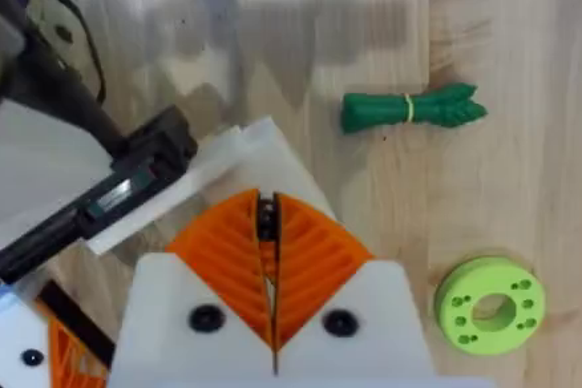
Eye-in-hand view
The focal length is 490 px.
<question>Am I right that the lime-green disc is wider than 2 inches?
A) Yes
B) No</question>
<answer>A</answer>
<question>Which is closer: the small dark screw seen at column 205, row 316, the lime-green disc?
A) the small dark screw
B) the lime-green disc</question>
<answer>A</answer>
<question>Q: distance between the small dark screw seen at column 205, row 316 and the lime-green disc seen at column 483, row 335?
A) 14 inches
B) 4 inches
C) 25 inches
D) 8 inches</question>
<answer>A</answer>
